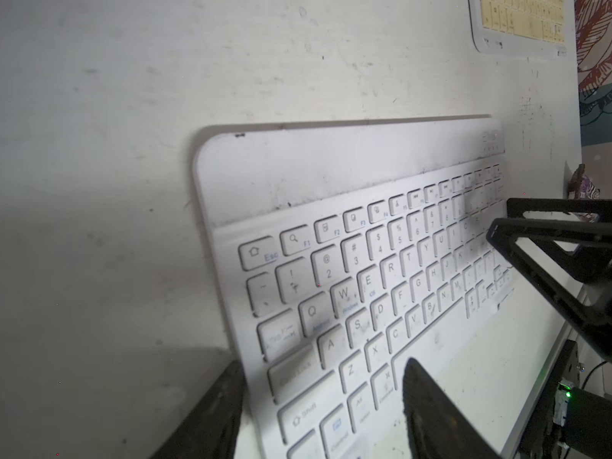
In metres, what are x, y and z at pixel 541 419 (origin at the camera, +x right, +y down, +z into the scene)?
(0.255, 0.192, 0.264)

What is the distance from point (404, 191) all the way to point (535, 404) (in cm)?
31.5

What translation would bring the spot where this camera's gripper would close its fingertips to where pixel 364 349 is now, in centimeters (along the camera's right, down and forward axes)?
(2.2, 0.4, 2.5)

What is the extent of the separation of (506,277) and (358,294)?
0.614ft

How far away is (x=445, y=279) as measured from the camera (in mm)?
160

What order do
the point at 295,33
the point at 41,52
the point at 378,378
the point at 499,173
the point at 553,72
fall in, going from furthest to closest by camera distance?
the point at 553,72
the point at 499,173
the point at 378,378
the point at 295,33
the point at 41,52

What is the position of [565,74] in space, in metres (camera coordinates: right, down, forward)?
(0.347, -0.194, 0.318)

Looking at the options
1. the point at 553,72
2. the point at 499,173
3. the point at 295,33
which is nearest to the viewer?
the point at 295,33

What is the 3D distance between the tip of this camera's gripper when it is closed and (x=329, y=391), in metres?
0.022

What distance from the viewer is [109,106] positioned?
7.3 cm

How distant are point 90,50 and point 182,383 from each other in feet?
0.304

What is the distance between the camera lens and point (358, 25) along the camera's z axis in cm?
11.9

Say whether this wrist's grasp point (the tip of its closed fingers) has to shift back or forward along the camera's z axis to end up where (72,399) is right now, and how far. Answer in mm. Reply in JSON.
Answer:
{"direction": "back", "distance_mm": 24}

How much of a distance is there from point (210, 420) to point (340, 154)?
3.86 inches

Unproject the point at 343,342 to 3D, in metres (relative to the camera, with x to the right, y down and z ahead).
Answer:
(0.017, 0.047, 0.114)

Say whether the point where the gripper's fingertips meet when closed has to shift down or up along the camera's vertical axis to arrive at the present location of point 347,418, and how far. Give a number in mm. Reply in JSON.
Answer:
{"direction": "down", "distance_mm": 31}

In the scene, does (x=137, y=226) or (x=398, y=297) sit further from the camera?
(x=398, y=297)

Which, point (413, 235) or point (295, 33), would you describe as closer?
point (295, 33)

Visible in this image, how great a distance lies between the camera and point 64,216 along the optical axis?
2.72 inches

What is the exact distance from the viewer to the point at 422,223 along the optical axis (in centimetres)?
14.5

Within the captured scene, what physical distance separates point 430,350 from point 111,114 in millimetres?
182

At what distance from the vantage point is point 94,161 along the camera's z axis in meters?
0.072

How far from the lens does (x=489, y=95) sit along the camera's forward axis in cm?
19.6

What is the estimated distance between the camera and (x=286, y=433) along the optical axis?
10.1 cm

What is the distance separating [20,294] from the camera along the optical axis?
66 mm

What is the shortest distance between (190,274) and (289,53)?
85 millimetres
